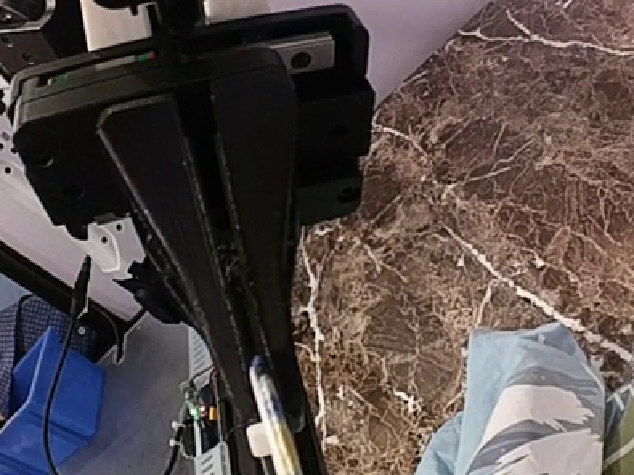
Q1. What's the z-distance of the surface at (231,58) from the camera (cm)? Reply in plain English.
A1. 13.3 cm from the camera.

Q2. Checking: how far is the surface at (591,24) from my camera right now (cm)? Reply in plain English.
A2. The surface at (591,24) sits about 46.4 cm away.

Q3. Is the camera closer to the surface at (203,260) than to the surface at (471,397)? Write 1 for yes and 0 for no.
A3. 1

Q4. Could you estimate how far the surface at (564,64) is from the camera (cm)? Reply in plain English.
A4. The depth is 46.4 cm.

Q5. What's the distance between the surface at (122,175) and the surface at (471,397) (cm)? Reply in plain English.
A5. That's roughly 24.2 cm.

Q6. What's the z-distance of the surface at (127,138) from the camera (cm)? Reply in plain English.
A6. Approximately 12.1 cm.

